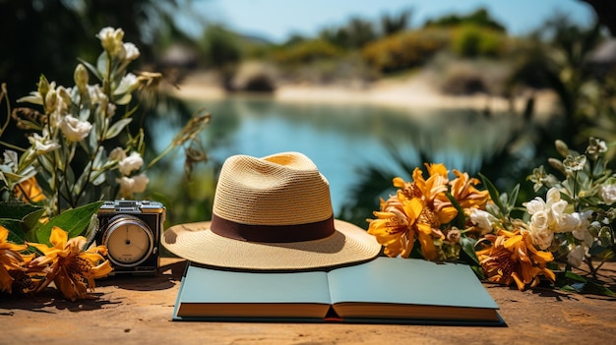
(1) camera to the open book at pixel (338, 296) distance pls
Give it in feet.
Solution: 4.7 ft.
(2) I need to know: is the vintage camera at pixel (131, 235) over 10 ft from the camera? Reply YES or NO.
Solution: NO.
(3) Is the gap between the camera and the straw hat at pixel (271, 219) smaller than 3 ft? Reply YES or NO.
Solution: NO.
(4) what is distance of the spot at (241, 163) to the camera
Give it in feet.
Solution: 5.3 ft.
(5) How far is the hat crown at pixel (272, 191) away from the spot at (312, 181)? Give it in feet.
Solution: 0.2 ft.
(6) From where this photo was taken, how far away is the spot at (98, 125)? Give it in feet.
Solution: 5.7 ft.
(7) How far from the camera would you say the hat crown at pixel (272, 191) is? Give it in feet.
Solution: 5.1 ft.
(8) how far is it the straw hat at pixel (271, 219) to the open book at pixel (338, 296)
Give it in feet.
Solution: 0.6 ft.
